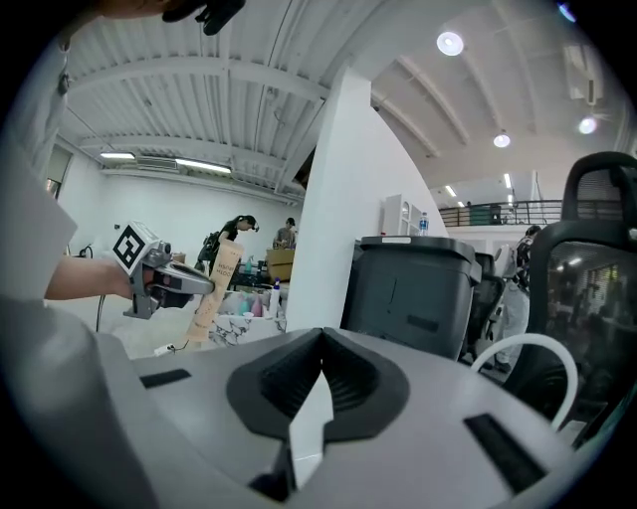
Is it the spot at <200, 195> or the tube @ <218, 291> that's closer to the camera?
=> tube @ <218, 291>
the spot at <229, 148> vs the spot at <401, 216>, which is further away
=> spot at <229, 148>
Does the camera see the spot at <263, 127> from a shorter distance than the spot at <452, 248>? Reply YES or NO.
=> NO
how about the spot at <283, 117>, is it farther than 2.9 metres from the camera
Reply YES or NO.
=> NO
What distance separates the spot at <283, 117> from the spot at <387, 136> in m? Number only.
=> 1.71
